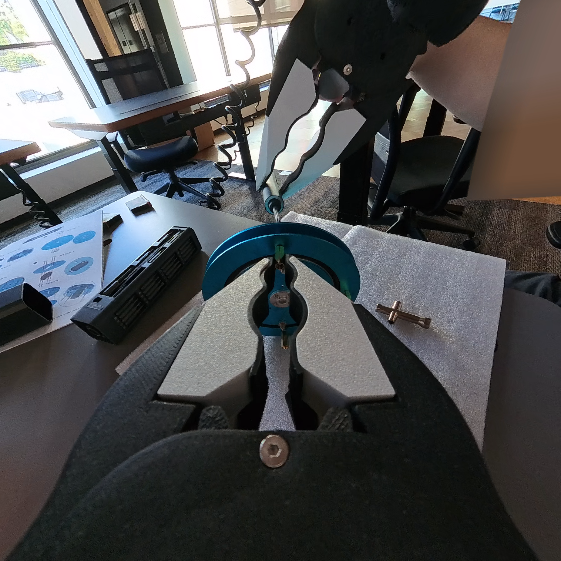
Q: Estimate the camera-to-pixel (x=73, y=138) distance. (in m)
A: Pixel (x=73, y=138) sits about 2.72 meters away.
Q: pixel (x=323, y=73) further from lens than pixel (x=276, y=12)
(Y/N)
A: N.
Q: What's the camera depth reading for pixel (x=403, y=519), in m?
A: It's 0.04 meters away.
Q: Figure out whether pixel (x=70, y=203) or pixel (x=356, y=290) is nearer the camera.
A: Pixel (x=356, y=290), by the look of it.
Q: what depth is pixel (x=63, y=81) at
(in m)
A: Depth: 2.48 meters.
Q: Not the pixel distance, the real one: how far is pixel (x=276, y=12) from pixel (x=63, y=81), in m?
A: ~3.51 meters
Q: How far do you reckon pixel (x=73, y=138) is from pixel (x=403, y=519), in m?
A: Estimated: 3.88 meters.
